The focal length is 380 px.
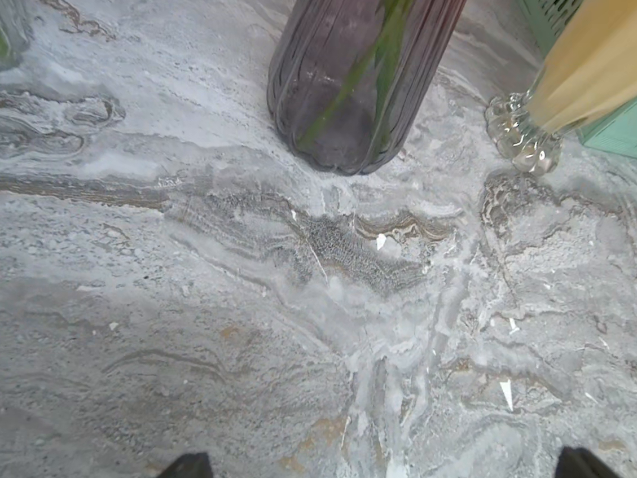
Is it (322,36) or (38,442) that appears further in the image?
(322,36)

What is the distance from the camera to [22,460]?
169mm

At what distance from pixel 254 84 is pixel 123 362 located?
0.189 metres

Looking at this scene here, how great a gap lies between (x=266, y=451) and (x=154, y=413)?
0.176ft

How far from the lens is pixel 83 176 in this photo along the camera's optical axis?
22.5 centimetres

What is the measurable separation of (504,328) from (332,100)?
192 mm

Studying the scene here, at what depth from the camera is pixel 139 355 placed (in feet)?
0.640

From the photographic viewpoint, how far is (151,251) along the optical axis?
21.8 centimetres

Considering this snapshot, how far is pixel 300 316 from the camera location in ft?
0.733

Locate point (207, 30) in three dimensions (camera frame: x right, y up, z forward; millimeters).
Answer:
(-77, 141, 297)

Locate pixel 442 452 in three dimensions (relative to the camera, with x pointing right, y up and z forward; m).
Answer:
(0.073, -0.118, 0.211)

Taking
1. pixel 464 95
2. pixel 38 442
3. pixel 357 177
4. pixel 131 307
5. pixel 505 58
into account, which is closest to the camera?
pixel 38 442

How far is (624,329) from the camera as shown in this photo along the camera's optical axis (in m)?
0.298

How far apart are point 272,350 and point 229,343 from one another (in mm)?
22

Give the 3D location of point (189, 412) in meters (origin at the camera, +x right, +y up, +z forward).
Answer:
(-0.058, -0.077, 0.189)

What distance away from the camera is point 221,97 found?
274mm

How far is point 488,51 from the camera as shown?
1.361 feet

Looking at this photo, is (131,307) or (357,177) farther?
(357,177)

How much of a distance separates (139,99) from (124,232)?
85 millimetres

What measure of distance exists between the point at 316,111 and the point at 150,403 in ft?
0.548

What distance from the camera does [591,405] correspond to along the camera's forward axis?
253 mm

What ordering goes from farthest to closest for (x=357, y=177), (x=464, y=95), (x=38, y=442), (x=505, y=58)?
(x=505, y=58)
(x=464, y=95)
(x=357, y=177)
(x=38, y=442)
